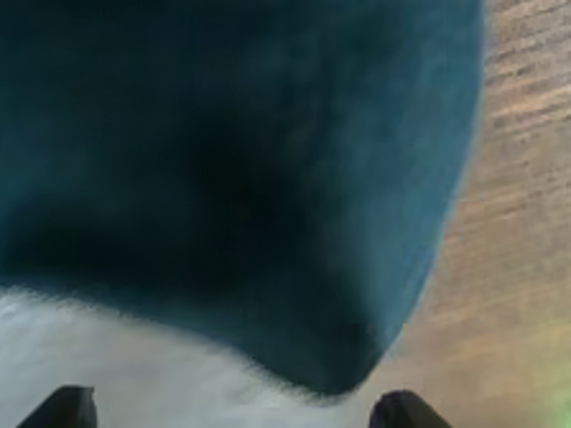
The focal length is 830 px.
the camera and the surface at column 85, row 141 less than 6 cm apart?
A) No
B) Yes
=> A) No
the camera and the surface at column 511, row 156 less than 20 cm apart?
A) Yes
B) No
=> A) Yes
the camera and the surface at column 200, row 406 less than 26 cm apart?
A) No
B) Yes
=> B) Yes
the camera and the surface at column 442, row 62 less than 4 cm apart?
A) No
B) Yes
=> A) No
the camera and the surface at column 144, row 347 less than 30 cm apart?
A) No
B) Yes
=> B) Yes
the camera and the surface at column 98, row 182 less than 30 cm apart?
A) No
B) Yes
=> B) Yes
